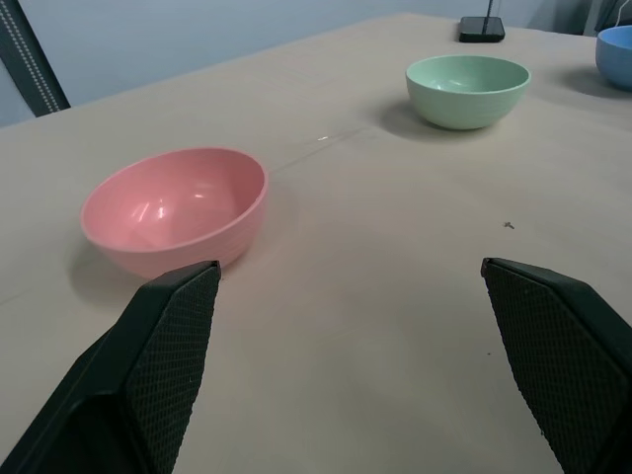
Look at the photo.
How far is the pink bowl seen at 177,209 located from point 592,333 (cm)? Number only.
31.7
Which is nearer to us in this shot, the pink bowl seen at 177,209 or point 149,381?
point 149,381
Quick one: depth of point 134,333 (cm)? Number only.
6.4
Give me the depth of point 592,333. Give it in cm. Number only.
6.4
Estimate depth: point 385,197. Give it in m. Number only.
0.349
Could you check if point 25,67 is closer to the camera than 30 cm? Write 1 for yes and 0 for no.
0
